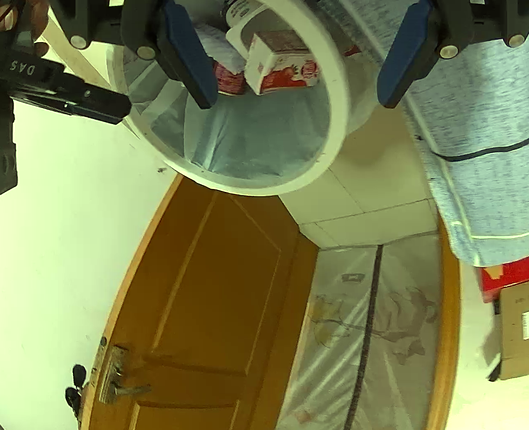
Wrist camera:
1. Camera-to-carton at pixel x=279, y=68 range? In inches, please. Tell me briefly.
Maybe 7.9 in.
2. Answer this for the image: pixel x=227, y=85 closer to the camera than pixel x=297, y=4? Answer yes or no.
no
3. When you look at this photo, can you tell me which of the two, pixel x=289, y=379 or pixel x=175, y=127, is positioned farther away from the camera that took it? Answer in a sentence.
That would be pixel x=289, y=379.
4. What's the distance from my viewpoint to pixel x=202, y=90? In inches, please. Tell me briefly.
Around 3.8 in.
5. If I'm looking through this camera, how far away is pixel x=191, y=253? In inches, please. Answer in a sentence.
It's 30.2 in away.
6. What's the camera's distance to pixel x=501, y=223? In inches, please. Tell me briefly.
Depth: 8.3 in.
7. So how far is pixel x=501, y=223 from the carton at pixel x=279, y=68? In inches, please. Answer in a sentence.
I'd say 12.0 in.
